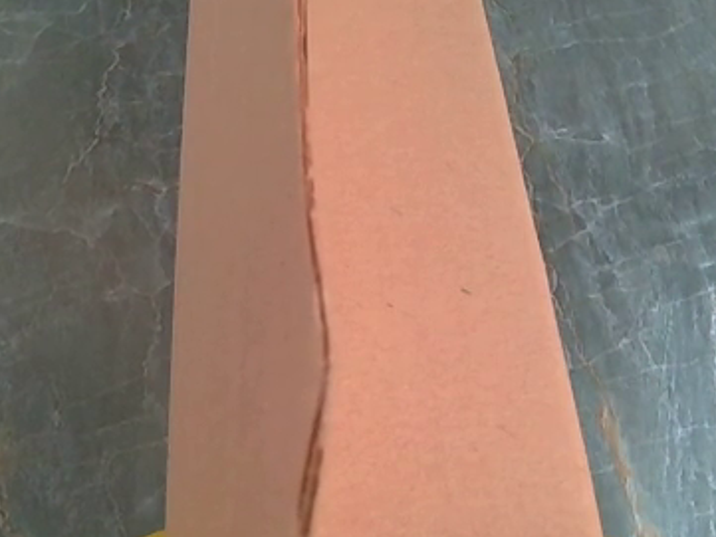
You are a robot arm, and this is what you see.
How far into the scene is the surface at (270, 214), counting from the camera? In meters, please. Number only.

0.091

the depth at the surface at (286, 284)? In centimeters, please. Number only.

8.4

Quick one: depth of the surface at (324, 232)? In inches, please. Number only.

3.4

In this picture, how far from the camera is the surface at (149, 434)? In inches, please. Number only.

8.0

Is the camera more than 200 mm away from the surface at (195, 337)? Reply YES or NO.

NO

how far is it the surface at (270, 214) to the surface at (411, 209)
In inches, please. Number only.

0.6

